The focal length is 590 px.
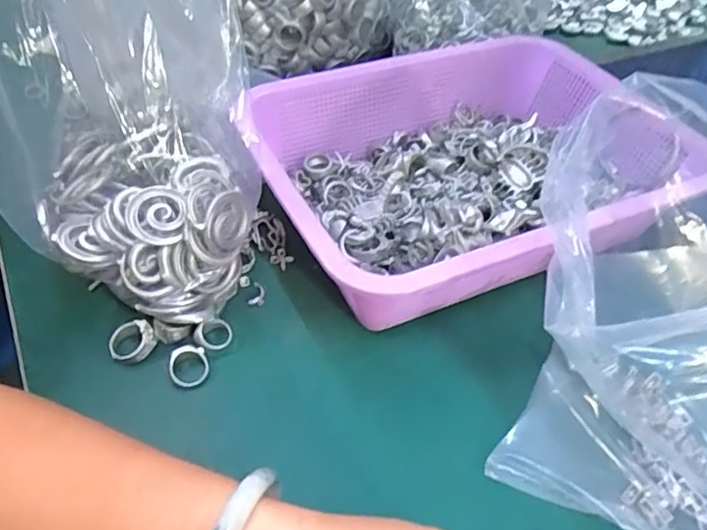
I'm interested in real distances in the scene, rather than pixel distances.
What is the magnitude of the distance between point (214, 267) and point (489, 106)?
314 mm

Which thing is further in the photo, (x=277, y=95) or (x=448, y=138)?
(x=448, y=138)

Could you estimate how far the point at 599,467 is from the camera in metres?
0.330

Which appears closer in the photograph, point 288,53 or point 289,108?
point 289,108

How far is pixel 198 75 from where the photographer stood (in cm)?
43.1

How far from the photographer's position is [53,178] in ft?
1.251

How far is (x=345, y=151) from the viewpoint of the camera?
491 mm

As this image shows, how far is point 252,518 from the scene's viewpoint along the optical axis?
229 mm

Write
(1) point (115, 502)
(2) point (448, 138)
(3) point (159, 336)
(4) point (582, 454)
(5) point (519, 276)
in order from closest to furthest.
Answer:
(1) point (115, 502), (4) point (582, 454), (3) point (159, 336), (5) point (519, 276), (2) point (448, 138)

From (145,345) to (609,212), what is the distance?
0.294m

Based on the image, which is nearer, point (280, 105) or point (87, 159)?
point (87, 159)

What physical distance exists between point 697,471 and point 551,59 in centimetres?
34.6

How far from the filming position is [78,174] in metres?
0.387

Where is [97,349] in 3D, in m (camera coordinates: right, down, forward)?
(-0.162, 0.053, 0.365)

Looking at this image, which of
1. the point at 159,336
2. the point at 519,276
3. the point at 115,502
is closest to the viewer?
the point at 115,502

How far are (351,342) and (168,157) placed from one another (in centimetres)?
17.0

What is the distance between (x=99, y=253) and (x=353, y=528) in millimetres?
225

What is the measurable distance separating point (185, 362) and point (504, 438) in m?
0.193

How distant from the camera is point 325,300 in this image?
408 millimetres

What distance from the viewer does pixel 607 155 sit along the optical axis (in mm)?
476

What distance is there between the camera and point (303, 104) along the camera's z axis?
449mm

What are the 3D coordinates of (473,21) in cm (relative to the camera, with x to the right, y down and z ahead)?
(10.9, -22.3, 54.4)

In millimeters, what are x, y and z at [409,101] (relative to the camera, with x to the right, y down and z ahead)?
(47, -138, 500)
